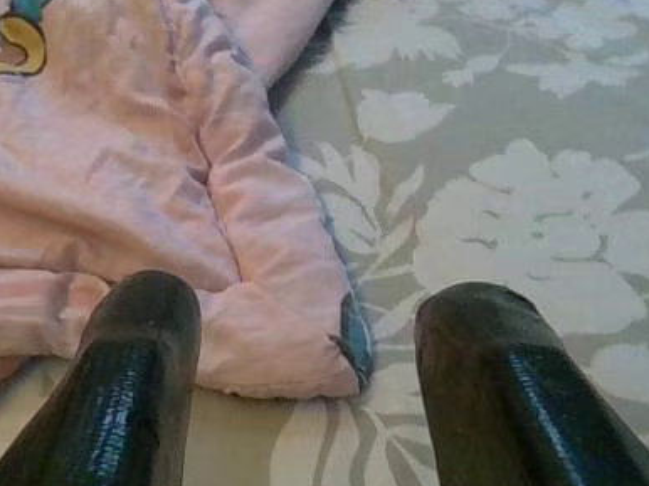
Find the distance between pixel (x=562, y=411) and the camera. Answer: I'd estimate 2.7 in.
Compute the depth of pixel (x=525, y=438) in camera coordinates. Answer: Maybe 2.6 in.
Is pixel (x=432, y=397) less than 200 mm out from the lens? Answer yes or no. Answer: yes
